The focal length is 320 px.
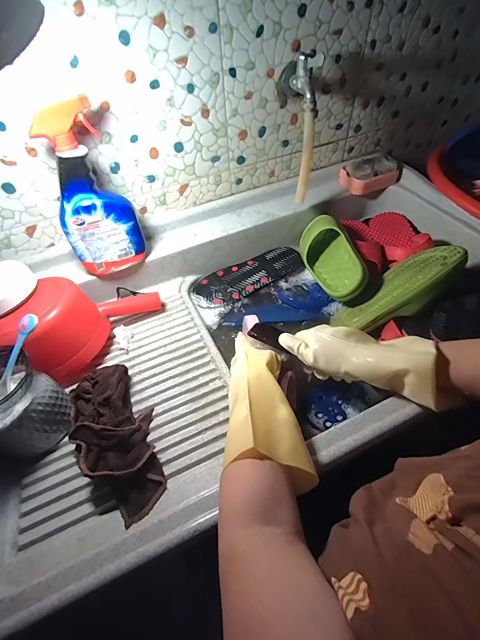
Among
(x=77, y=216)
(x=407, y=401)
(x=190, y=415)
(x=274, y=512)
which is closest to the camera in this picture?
(x=274, y=512)

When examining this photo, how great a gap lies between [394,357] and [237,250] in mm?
433

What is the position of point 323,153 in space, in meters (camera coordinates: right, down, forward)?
(0.194, -0.386, 0.733)

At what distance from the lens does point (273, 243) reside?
75.6 cm

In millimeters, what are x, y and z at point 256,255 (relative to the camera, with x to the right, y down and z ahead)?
(39, -153, 749)

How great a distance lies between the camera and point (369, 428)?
15.44 inches

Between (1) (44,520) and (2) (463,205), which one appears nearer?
(1) (44,520)

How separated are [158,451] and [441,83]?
98.7 cm

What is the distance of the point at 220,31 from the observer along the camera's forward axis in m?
0.492

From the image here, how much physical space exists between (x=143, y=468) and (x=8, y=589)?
0.536ft

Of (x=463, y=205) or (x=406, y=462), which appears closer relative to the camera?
(x=406, y=462)

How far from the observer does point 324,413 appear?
50.3 cm

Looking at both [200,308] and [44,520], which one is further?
[200,308]

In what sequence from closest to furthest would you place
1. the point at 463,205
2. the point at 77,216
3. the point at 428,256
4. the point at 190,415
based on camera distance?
1. the point at 190,415
2. the point at 77,216
3. the point at 428,256
4. the point at 463,205

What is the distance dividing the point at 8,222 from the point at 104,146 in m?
0.213

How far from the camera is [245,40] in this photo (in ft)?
1.688

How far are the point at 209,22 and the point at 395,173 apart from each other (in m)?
0.488

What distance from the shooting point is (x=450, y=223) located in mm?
666

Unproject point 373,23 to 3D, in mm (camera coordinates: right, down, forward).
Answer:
(245, -543, 578)

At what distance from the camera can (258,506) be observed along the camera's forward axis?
0.264m

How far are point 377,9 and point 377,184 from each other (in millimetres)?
300

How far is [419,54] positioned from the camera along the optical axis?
0.656m

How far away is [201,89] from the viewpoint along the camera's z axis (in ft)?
1.758
